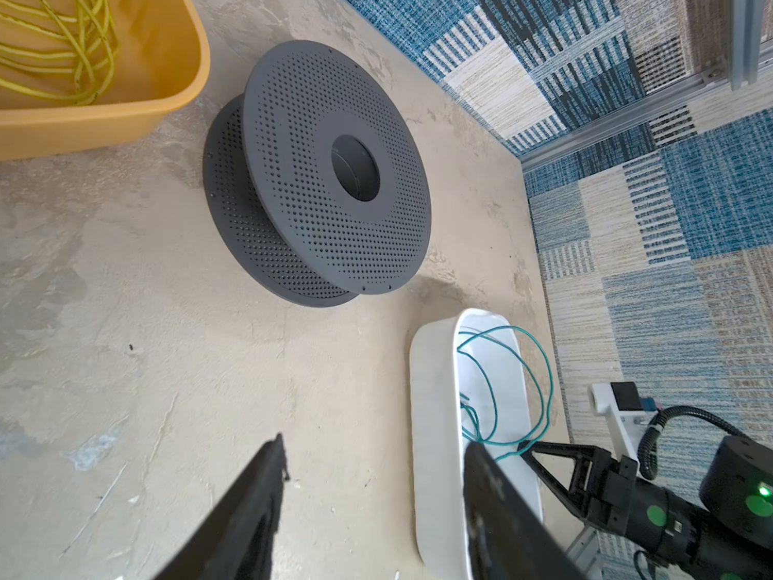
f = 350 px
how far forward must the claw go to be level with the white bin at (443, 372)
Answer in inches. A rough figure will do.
7in.
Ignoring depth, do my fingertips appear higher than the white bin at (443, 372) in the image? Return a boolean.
False.
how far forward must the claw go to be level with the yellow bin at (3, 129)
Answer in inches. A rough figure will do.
4in.
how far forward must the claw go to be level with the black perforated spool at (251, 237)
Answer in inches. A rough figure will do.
8in.
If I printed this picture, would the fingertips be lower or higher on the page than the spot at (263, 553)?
Higher.
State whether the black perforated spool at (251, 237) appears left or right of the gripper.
Left.
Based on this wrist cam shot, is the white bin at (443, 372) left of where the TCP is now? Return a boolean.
False
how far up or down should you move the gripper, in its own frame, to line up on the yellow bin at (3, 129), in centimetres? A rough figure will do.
7cm up.
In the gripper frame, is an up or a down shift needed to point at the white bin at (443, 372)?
Down.
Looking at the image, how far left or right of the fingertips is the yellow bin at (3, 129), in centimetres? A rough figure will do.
15cm left.
